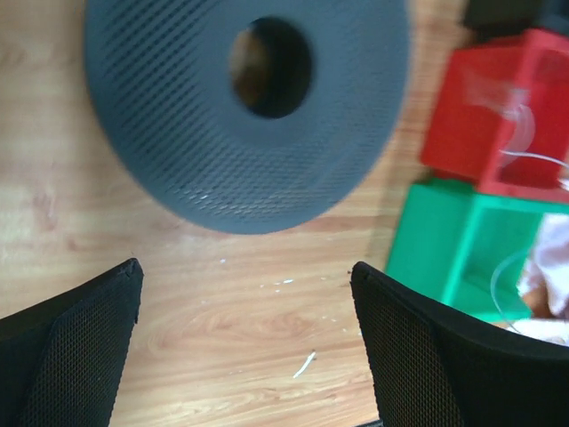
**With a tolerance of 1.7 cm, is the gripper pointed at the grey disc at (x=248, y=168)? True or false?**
False.

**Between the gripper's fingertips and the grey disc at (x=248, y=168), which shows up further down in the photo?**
The gripper's fingertips.

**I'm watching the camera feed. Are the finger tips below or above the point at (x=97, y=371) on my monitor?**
Above.

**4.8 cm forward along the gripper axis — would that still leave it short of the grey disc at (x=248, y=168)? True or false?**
True.

